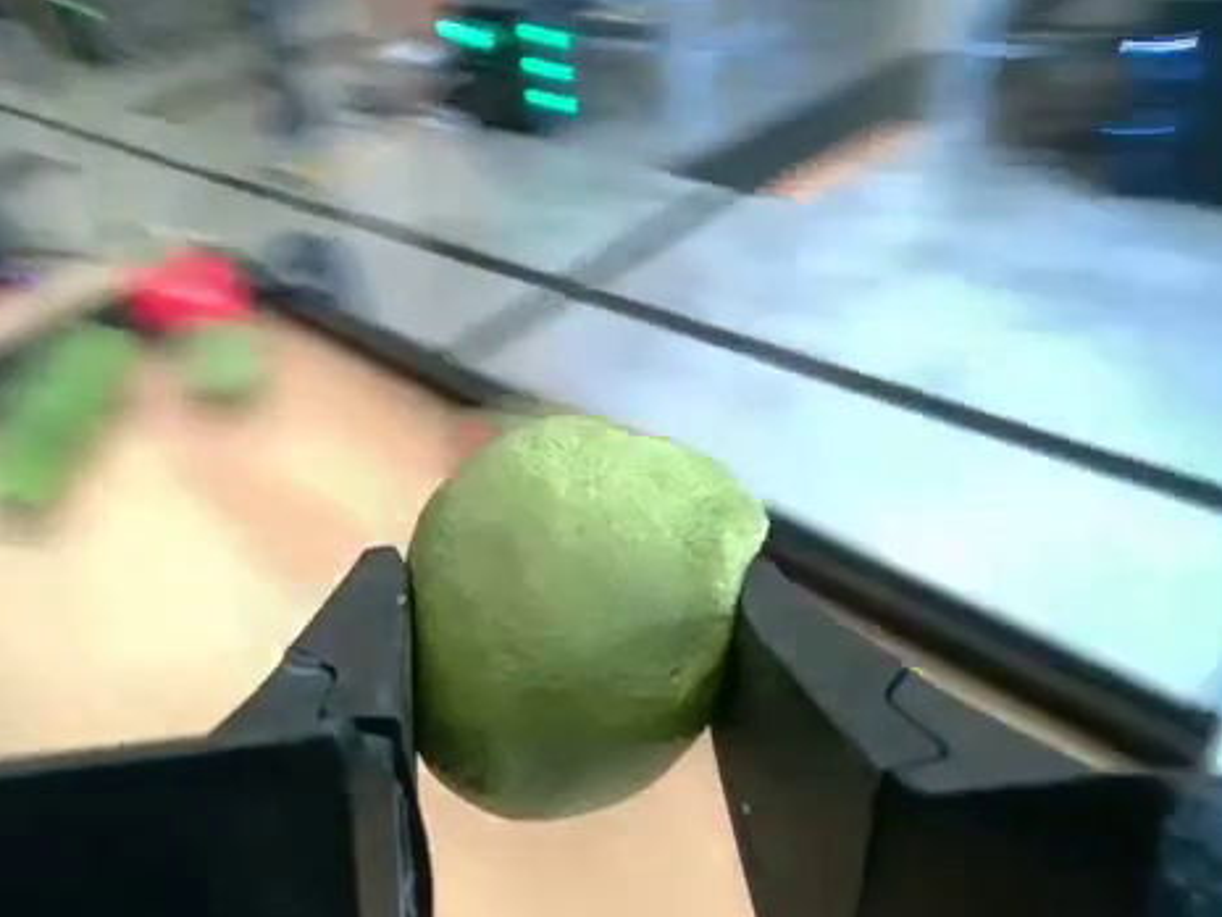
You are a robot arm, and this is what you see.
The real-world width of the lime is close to four centimetres.
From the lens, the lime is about nine centimetres away.
